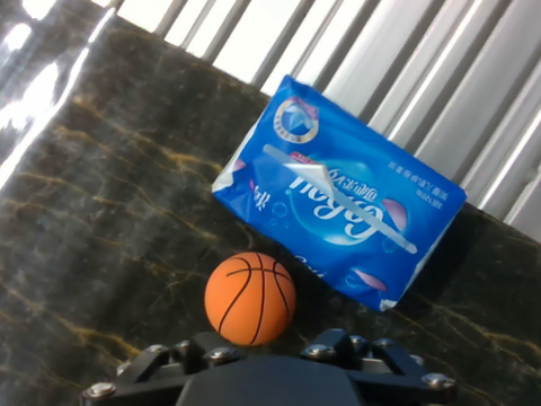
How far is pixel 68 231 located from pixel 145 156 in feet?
0.263

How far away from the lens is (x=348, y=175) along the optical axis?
31.8cm

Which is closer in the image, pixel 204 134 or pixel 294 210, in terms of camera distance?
pixel 294 210

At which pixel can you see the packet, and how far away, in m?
(340, 208), 0.309 m

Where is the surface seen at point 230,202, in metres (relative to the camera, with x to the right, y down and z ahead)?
(-0.026, 0.000, 0.337)

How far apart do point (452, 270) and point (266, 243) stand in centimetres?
13.4

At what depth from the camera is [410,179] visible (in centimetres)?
31.9

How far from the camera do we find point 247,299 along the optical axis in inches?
12.31

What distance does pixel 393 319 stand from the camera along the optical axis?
1.193 feet

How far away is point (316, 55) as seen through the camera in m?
0.369

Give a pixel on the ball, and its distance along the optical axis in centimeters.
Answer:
[250, 298], 31.3 centimeters

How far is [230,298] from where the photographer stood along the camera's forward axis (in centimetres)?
31.4

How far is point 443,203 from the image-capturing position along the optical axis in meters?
0.317

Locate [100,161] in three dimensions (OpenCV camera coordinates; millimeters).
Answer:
(-125, -30, 377)

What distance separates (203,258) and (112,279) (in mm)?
69

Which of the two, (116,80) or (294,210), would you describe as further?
(116,80)

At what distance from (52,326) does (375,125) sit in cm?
28.0

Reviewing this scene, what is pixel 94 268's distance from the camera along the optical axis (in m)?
0.379

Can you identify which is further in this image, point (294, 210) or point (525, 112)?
point (525, 112)
